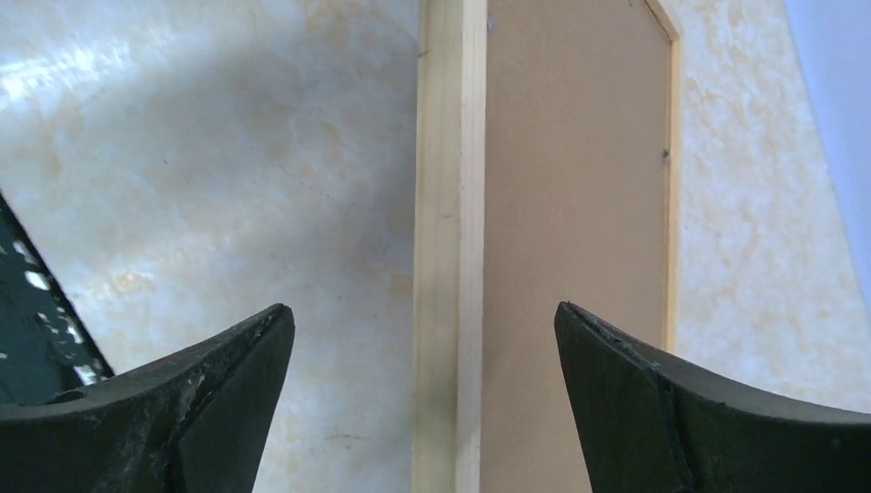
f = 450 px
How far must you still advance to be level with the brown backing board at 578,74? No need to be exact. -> 154 millimeters
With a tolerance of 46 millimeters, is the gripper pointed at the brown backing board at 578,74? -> no
